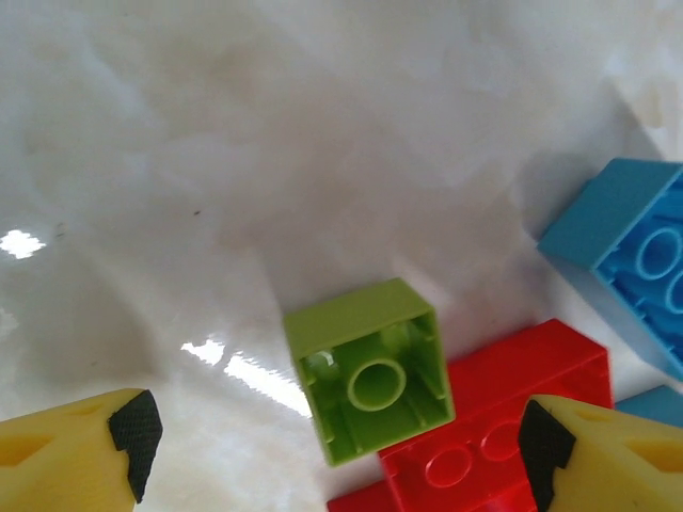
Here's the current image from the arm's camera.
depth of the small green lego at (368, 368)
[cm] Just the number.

10.1

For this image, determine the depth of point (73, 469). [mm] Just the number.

66

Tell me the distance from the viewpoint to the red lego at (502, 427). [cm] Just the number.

11.0

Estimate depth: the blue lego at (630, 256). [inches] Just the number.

3.9

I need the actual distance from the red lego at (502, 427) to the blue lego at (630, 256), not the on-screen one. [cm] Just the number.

5.3

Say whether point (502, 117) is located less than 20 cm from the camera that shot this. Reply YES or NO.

YES

